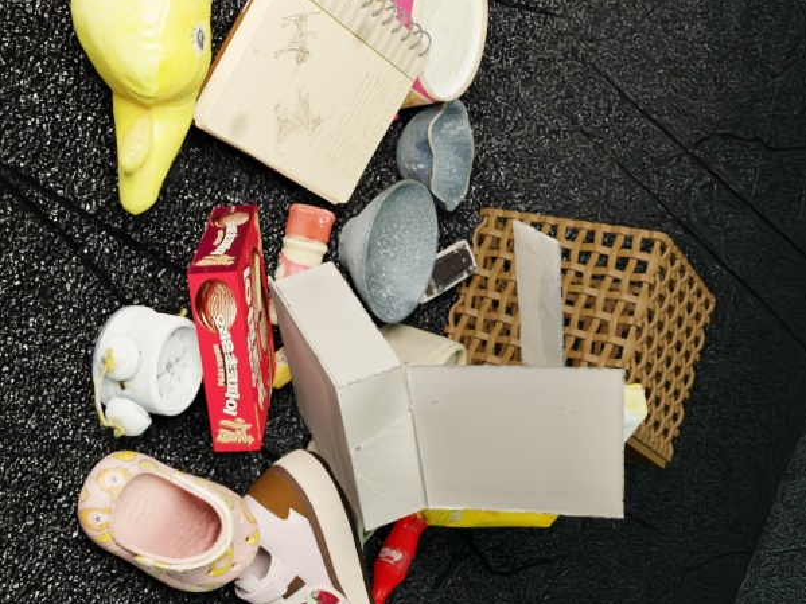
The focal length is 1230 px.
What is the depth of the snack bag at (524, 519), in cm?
126.1
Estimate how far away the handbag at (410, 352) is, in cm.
124.8
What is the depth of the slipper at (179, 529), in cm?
99.0
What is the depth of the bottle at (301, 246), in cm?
109.3
